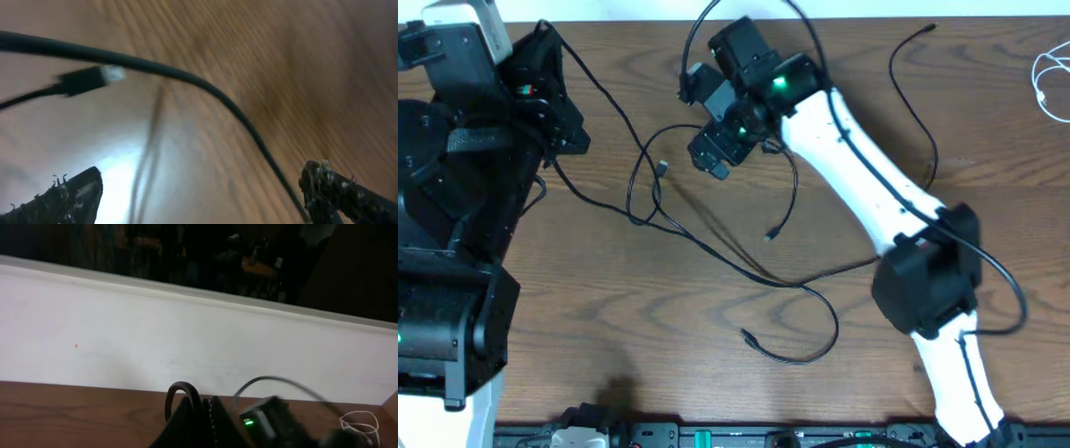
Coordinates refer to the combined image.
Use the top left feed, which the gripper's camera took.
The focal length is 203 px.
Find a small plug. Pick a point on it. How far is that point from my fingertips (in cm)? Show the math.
Where the fingertips would meet: pixel (196, 185), depth ≈ 9.5 cm
Small plug: pixel (87, 79), depth ≈ 24.2 cm
Ahead = object depth - fingertip depth = 24.2 - 9.5 = 14.7 cm
Right of the fingertips ≈ -13.2 cm
Down from the fingertips ≈ -7.3 cm
Straight-line distance = √(ahead² + right² + down²) = √(14.7² + (-13.2)² + (-7.3)²) = 21.1 cm
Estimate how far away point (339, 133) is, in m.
0.21
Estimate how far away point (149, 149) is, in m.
0.23
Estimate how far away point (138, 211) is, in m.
0.23
